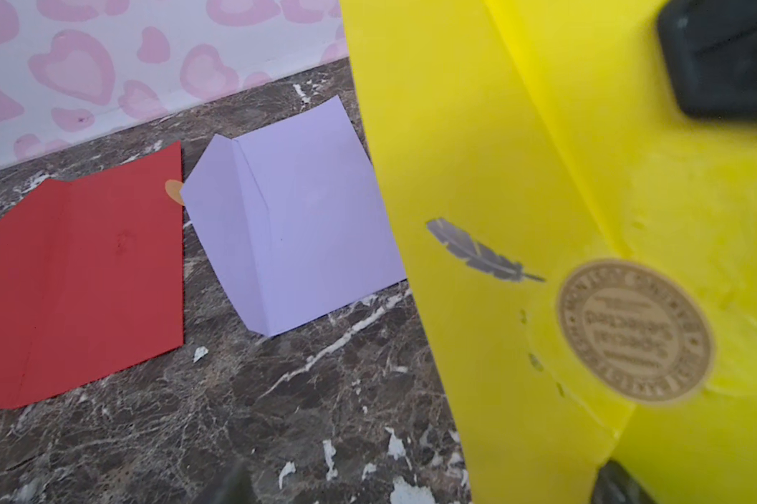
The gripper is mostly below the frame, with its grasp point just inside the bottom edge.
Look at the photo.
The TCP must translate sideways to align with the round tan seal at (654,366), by 4 centimetres to the right.
